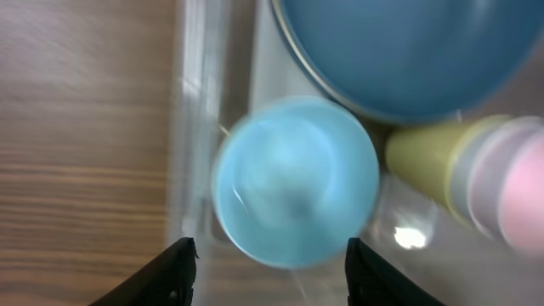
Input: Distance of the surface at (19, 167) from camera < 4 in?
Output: no
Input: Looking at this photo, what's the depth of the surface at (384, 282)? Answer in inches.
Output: 2.5 in
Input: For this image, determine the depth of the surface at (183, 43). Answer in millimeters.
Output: 216 mm
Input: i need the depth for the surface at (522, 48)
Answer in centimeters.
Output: 19.8 cm
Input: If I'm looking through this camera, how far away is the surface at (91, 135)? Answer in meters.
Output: 0.216 m
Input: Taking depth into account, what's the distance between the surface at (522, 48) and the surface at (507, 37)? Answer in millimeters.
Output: 14 mm
